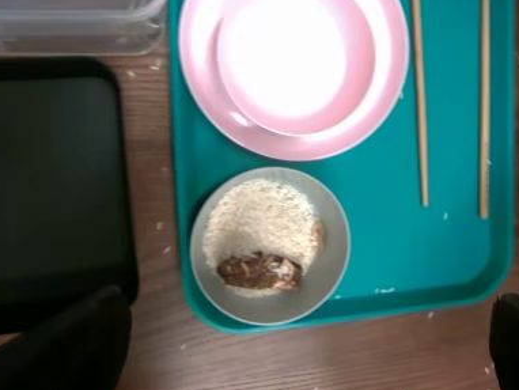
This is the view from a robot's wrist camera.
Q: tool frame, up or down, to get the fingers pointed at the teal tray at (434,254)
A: Down.
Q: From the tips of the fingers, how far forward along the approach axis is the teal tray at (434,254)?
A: 26.1 cm.
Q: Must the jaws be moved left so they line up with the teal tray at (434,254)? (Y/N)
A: N.
